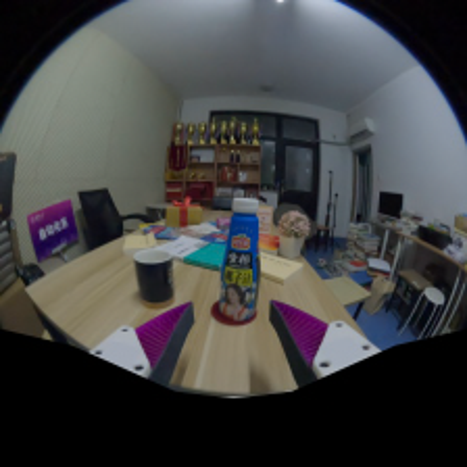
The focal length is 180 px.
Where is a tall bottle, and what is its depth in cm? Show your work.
Pixel: (242, 265)
Edges: (224, 258), (259, 260)
Apparent size = sqrt((259 - 224)^2 + (260 - 258)^2) = 35 px
Real size ≈ 5.8 cm
Distance = focal length * real size / apparent size = 180 * 5.8 / 35 = 29.8 cm
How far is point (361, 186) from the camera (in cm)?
323.4
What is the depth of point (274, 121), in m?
3.27
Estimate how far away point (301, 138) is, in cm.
331.8
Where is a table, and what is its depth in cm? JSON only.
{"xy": [94, 292], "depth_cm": 31.5}
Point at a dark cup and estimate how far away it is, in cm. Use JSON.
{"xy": [153, 276], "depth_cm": 30.6}
